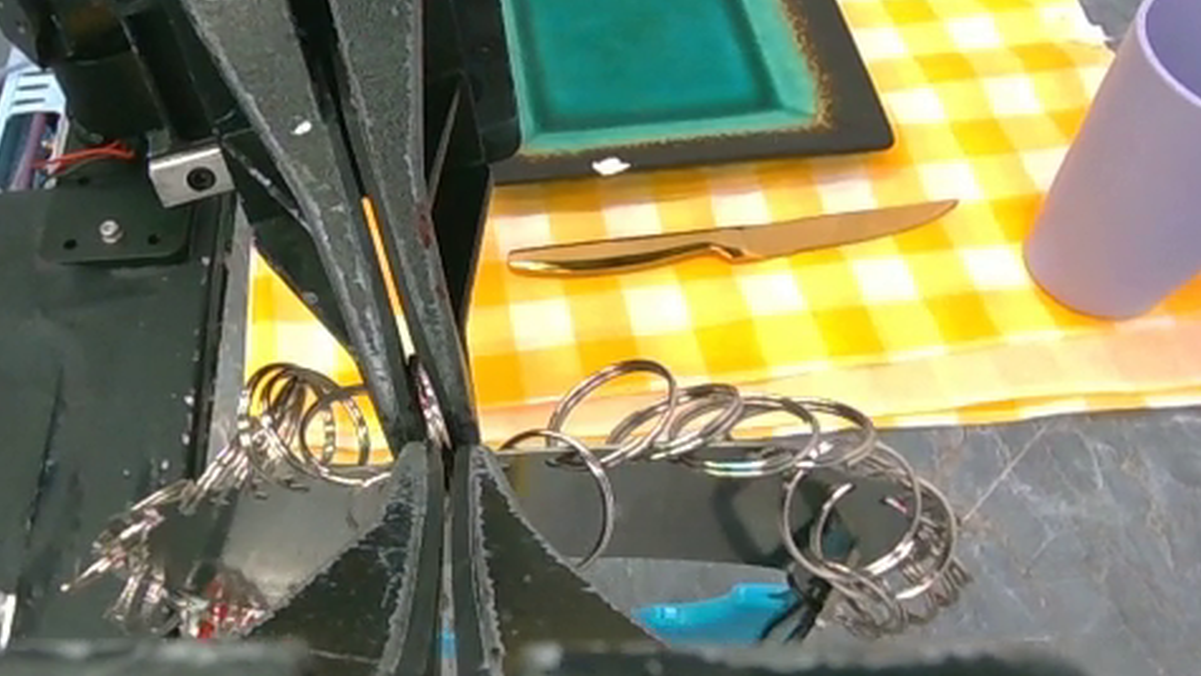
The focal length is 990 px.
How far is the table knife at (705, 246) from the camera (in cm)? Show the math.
Actual size: about 19.9 cm
Endpoints: (511, 269), (933, 221)
Apparent size = sqrt((933 - 511)^2 + (269 - 221)^2) = 425 px
Depth = focal length * actual size / apparent size = 990 * 19.9 / 425 = 46.4 cm
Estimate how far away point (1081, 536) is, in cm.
38.1
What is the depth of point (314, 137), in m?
0.151
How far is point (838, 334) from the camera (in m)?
0.428
